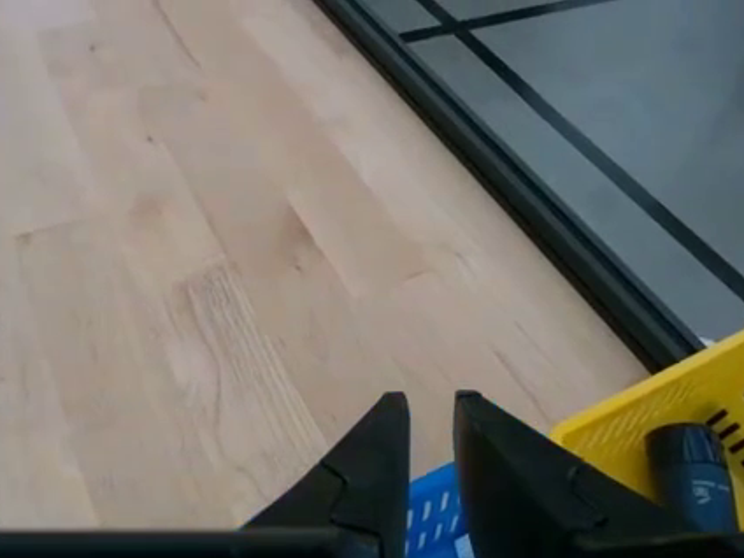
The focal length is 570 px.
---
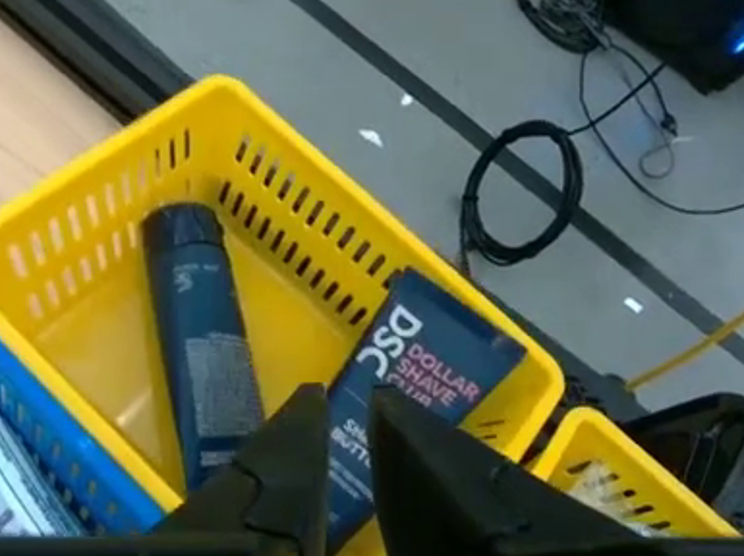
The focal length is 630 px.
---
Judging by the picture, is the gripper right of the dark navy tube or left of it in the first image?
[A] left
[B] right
A

